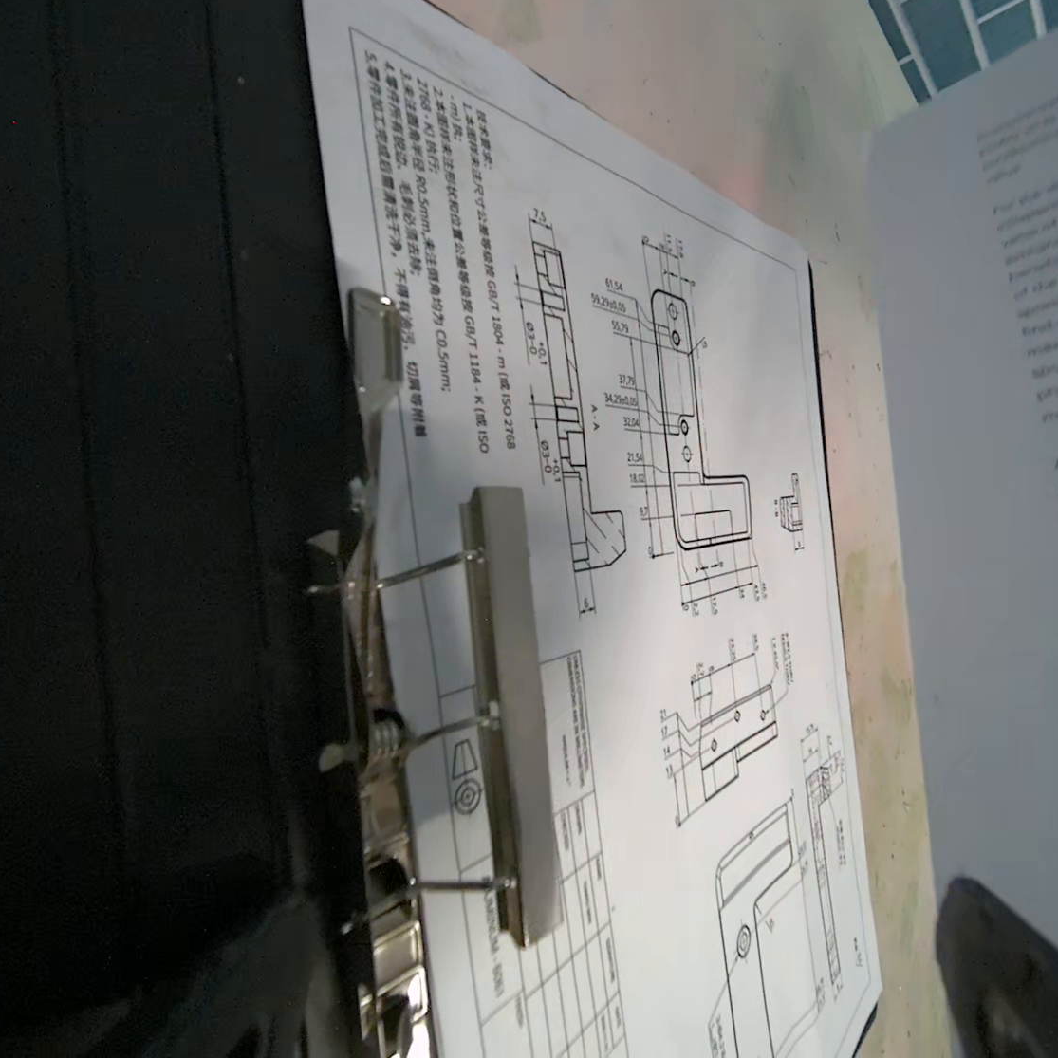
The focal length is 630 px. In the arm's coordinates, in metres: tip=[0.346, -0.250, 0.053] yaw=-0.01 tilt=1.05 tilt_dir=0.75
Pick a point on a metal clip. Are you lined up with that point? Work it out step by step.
Metal clip: at (511, 708)
Going straight down, the gripper lands at: (450, 857)
Gap right in the picture ~ 0.006 m
Gap up in the picture ~ 0.025 m
Picture right, in the arm's axes = (cos(yaw), sin(yaw)) = (cos(-0.01), sin(-0.01)) = (1.000, -0.010)
Picture up, in the arm's axes = (-sin(yaw), cos(yaw)) = (0.010, 1.000)
Move = gap right * picture right + gap up * picture up = 0.006 * (1.000, -0.010) + 0.025 * (0.010, 1.000) = (0.006, 0.025) m
Goal = tip + move = (0.346, -0.250) + (0.006, 0.025) = (0.352, -0.225) m
Distance to move = sqrt(0.006**2 + 0.025**2) = 0.026 m
Lined up (within 0.02 m)? 0.026 >= 0.02, so no
